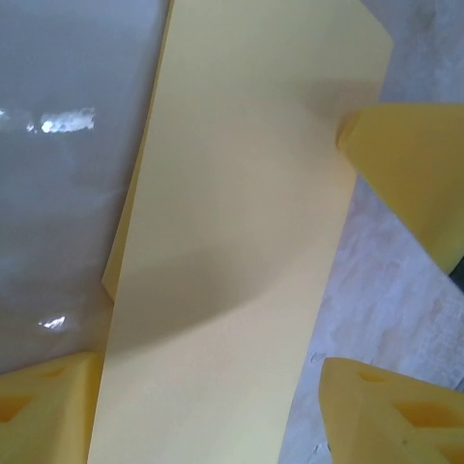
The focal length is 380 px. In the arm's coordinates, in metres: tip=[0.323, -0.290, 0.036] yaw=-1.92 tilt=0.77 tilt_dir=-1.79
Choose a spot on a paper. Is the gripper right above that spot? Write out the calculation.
Paper: pixel (245, 188)
Spot straight below the gripper: (163, 338)
Gap right in the image ≈ 0.031 m
Gap up in the image ≈ 0.039 m
Image right, in the arm's axes = (cos(yaw), sin(yaw)) = (cos(-1.92), sin(-1.92)) = (-0.342, -0.940)
Image up, in the arm's axes = (-sin(yaw), cos(yaw)) = (0.940, -0.342)
Move = gap right * image right + gap up * image up = 0.031 * (-0.342, -0.940) + 0.039 * (0.940, -0.342) = (0.026, -0.042) m
New position = tip + move = (0.323, -0.290) + (0.026, -0.042) = (0.349, -0.332) m
Length of the move = sqrt(0.026^2 + (-0.042)^2) = 0.049 m
Lined up (within 0.02 m)? 0.049 >= 0.02, so no
